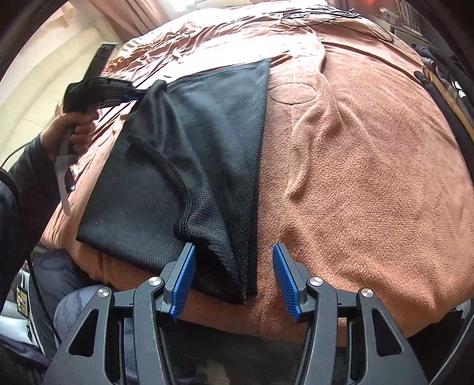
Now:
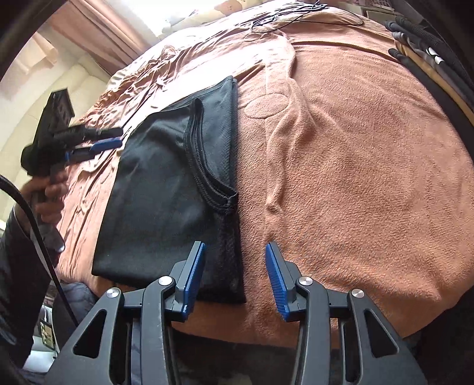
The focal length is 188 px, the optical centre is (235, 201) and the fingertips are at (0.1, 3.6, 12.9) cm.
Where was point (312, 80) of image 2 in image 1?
[341, 80]
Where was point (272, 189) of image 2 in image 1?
[295, 175]
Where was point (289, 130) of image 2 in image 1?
[316, 120]
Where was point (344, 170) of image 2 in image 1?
[367, 170]
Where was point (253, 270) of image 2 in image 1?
[267, 256]
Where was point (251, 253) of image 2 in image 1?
[267, 237]
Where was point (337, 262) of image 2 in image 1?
[354, 257]
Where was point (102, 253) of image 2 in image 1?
[90, 221]
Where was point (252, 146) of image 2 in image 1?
[276, 128]
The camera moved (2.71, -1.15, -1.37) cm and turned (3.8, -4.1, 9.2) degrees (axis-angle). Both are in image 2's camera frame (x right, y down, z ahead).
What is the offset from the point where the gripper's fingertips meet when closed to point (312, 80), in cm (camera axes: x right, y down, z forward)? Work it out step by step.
In image 1: (341, 80)
Lens distortion: too large to triangulate
Depth ~ 21.3 cm
Right of the camera ~ 11.3 cm
Down from the camera ~ -17.6 cm
Offset = (right, down, depth) - fingertips = (11.3, -17.6, 21.3) - (0.1, 3.6, 12.9) = (11.2, -21.2, 8.4) cm
Would the fingertips close on that exact spot? no
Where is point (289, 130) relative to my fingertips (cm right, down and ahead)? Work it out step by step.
In image 1: (316, 120)
Lens distortion: too large to triangulate
Depth ~ 19.3 cm
Right of the camera ~ 6.1 cm
Down from the camera ~ -8.0 cm
Offset = (right, down, depth) - fingertips = (6.1, -8.0, 19.3) - (0.1, 3.6, 12.9) = (6.0, -11.6, 6.4) cm
Would the fingertips close on that exact spot? no
